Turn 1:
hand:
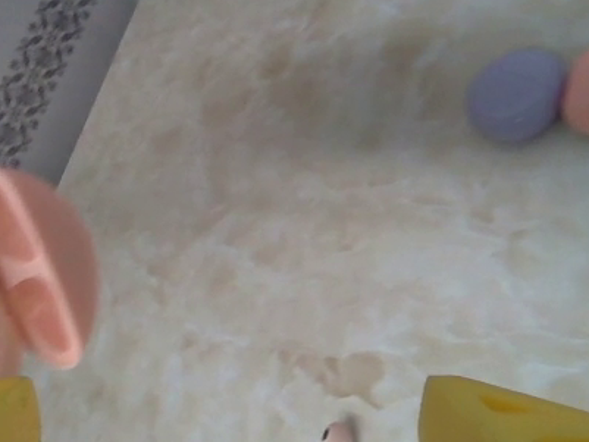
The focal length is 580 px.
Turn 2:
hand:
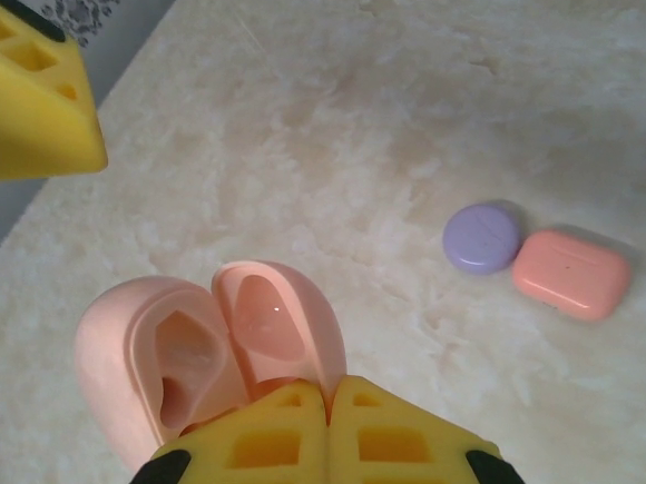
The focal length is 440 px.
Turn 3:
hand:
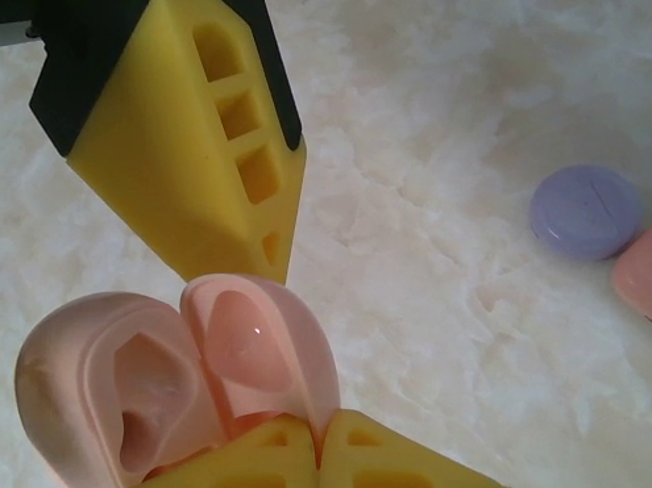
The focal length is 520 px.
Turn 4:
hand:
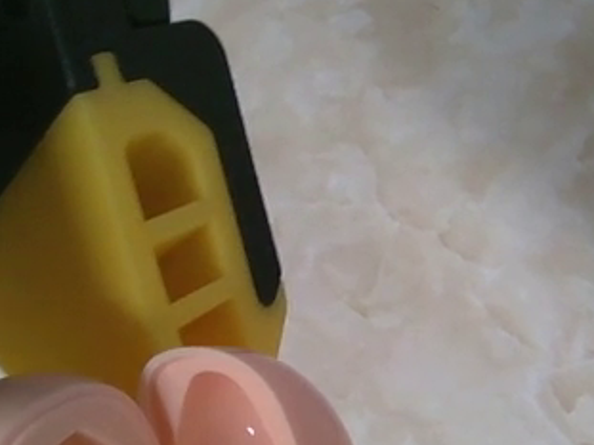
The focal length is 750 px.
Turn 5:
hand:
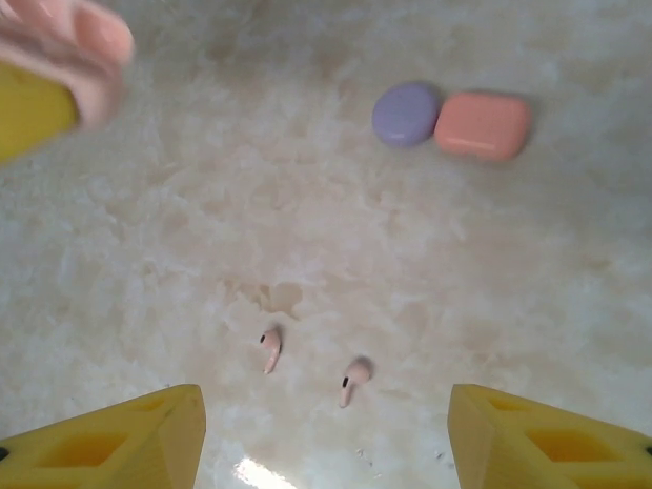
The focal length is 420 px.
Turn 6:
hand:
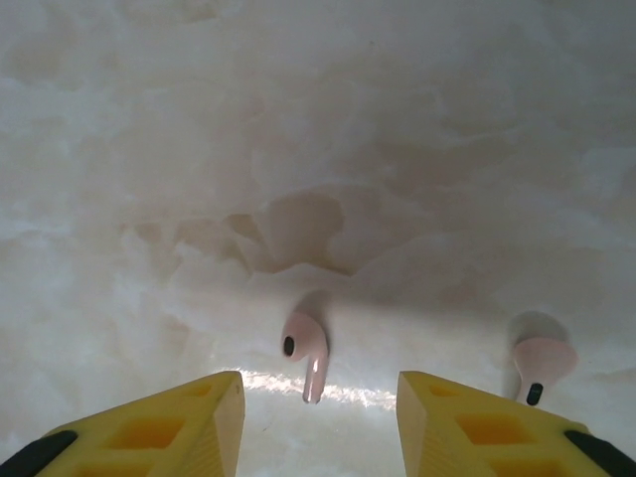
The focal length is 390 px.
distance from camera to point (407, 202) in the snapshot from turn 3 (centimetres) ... 30
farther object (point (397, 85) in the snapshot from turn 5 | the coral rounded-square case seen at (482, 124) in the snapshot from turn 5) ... point (397, 85) in the snapshot from turn 5
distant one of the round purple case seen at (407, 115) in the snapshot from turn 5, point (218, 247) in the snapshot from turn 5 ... point (218, 247) in the snapshot from turn 5
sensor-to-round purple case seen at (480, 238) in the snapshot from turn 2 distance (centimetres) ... 28
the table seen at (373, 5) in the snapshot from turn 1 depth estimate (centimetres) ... 43
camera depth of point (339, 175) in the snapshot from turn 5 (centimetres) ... 34
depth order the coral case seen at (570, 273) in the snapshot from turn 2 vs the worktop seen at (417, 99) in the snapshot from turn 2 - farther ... worktop
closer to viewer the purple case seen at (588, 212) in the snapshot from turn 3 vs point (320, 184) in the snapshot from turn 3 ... purple case seen at (588, 212) in the snapshot from turn 3
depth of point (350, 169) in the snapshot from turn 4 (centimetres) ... 33
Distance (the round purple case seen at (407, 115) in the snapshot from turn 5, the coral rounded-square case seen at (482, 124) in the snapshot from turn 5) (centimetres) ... 5
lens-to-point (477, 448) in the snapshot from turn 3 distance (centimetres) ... 25
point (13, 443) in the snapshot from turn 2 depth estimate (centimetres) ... 43
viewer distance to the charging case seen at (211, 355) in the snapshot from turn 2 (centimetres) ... 8
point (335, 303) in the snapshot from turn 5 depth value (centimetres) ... 31
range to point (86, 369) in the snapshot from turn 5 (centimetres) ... 39
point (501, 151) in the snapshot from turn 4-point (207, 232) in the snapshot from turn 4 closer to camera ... point (207, 232) in the snapshot from turn 4
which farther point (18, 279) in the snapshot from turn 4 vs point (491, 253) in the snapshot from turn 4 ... point (491, 253) in the snapshot from turn 4
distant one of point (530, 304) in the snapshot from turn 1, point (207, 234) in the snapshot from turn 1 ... point (207, 234) in the snapshot from turn 1
